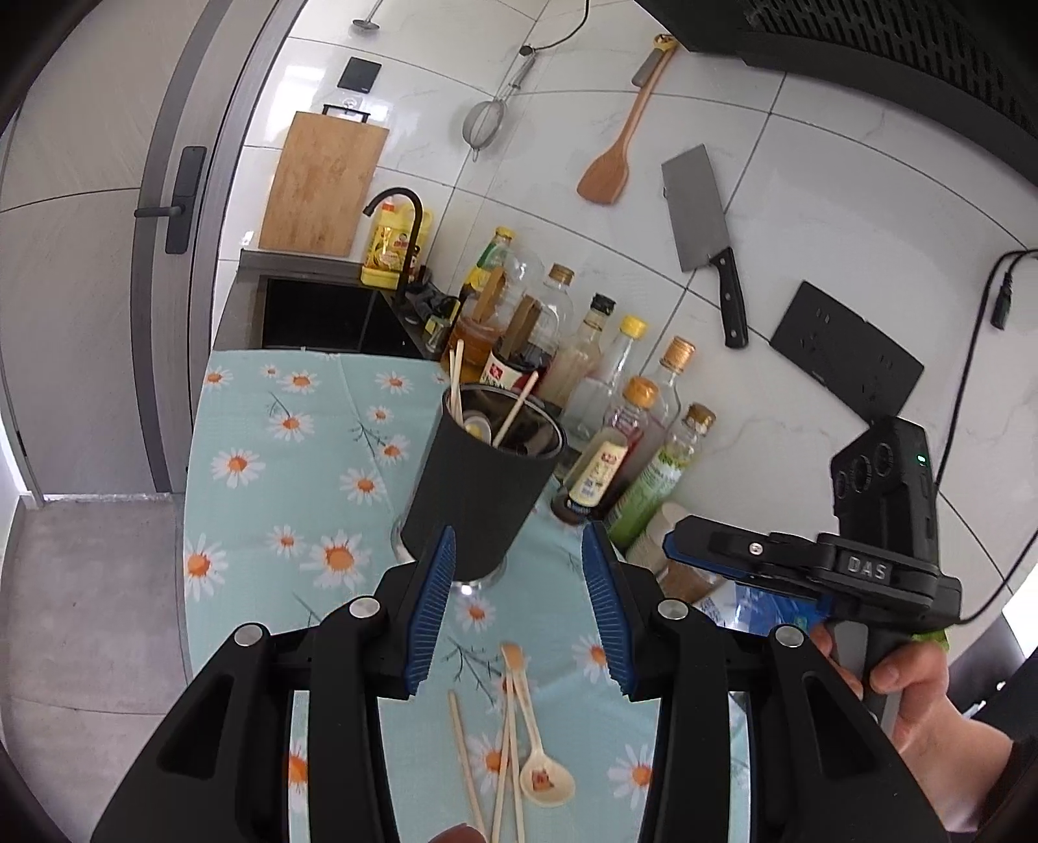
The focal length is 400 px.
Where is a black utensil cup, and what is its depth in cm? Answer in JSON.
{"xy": [477, 487], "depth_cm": 29.3}
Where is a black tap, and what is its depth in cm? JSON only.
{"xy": [390, 191], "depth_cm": 72.4}
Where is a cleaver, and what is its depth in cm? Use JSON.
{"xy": [689, 185], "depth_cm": 43.2}
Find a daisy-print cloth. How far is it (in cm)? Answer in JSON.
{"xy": [308, 446], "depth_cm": 42.4}
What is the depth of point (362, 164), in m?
0.778
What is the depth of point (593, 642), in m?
0.359
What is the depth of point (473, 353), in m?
0.674
